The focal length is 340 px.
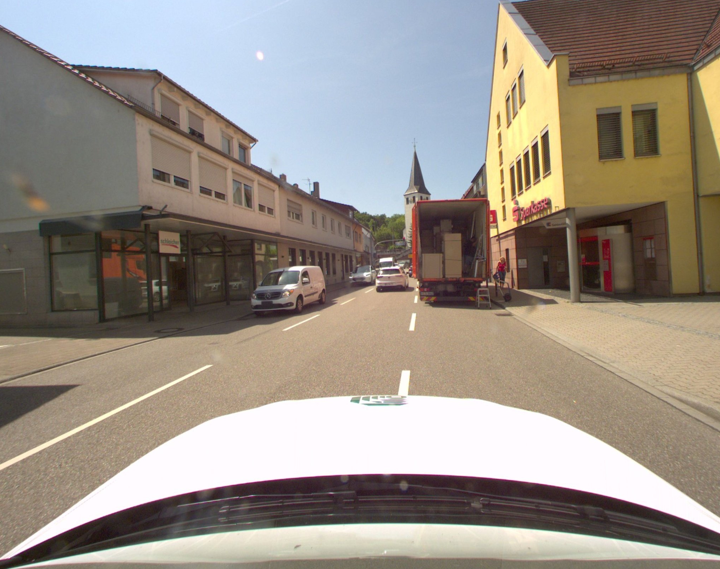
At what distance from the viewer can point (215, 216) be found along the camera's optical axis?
15.1 metres

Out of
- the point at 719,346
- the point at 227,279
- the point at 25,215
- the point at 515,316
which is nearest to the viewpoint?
the point at 719,346

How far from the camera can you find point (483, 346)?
6.37 meters

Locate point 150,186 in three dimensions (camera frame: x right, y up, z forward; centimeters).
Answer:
(-704, 329, 1174)

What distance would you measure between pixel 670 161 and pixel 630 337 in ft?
25.2

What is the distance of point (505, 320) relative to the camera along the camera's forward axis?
911cm

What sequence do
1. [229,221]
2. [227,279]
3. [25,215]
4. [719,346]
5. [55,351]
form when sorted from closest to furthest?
1. [719,346]
2. [55,351]
3. [25,215]
4. [229,221]
5. [227,279]

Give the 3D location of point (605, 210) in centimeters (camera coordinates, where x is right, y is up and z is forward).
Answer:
(899, 266, 1207)

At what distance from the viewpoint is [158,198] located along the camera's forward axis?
39.4 feet

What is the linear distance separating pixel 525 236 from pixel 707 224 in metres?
6.85

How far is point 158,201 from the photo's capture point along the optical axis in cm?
1206

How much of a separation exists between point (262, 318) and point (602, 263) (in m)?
12.9

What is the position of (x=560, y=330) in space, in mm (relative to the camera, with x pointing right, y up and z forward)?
(4488, -1005, 7585)

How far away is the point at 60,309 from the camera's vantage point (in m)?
12.6

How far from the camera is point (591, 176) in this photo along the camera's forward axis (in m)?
10.6

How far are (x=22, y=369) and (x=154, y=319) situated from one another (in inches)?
245

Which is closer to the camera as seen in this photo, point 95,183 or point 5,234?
point 95,183

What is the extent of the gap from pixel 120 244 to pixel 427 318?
16867 mm

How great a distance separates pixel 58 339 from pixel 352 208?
34.9 m

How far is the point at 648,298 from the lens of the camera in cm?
1072

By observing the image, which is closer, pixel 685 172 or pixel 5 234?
pixel 685 172

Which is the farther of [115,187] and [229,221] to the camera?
[229,221]

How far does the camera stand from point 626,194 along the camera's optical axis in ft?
34.3
